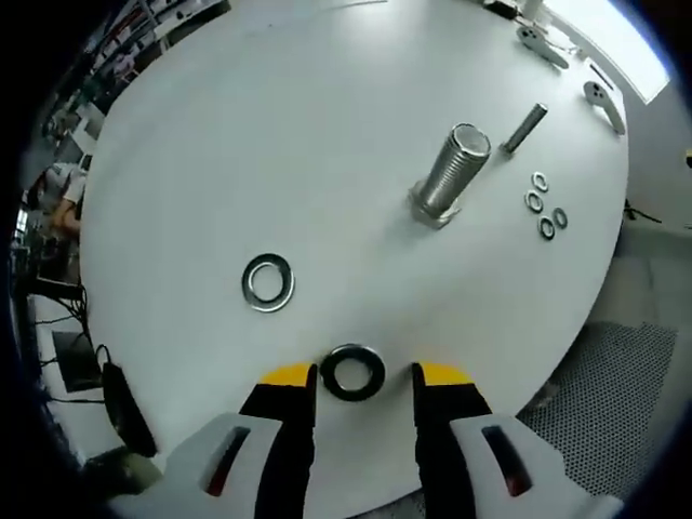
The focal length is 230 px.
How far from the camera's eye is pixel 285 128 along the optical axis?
155 millimetres

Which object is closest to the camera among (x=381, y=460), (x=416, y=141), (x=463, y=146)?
(x=463, y=146)

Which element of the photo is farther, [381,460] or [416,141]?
[416,141]

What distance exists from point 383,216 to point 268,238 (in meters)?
0.075

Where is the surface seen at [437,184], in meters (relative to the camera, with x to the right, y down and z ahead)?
(0.038, -0.040, 0.106)

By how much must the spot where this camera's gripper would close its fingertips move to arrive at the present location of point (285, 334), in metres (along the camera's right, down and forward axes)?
(-0.044, -0.008, 0.005)

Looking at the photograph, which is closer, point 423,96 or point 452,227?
point 452,227

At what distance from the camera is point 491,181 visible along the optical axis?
145 millimetres

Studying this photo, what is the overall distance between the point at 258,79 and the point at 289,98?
0.233 ft

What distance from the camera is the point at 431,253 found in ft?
0.447

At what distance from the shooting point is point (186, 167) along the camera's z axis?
0.504ft

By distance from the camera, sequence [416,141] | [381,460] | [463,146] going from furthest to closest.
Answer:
[416,141], [381,460], [463,146]

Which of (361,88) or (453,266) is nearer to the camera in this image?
(453,266)

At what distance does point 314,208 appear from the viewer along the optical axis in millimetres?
142

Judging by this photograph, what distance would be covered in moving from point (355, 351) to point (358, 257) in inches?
2.17

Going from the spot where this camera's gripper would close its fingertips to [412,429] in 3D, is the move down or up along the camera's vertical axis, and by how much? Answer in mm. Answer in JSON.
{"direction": "down", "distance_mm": 57}

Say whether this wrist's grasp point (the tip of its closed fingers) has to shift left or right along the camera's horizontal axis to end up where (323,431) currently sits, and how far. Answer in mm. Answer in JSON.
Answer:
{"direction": "left", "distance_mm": 22}

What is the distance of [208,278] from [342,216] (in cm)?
10.5

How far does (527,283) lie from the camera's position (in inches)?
5.19

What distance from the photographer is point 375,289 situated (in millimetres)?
133

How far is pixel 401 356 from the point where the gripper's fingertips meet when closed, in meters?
0.026

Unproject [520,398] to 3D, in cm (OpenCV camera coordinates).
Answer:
(11.8, 9.9, 11.8)

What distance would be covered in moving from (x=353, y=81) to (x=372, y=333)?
215mm

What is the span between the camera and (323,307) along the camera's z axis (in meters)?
0.132

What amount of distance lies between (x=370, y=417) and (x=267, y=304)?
9.6 centimetres

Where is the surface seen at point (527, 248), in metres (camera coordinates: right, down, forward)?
(0.121, -0.012, 0.136)

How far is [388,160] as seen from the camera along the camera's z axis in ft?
0.484
